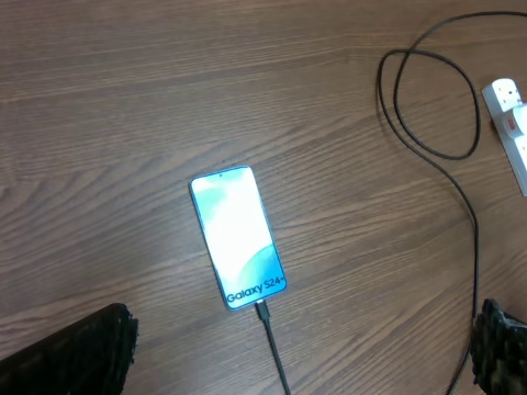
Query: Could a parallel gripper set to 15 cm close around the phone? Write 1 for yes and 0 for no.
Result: 1
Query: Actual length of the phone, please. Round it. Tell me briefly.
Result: My estimate is 16 cm.
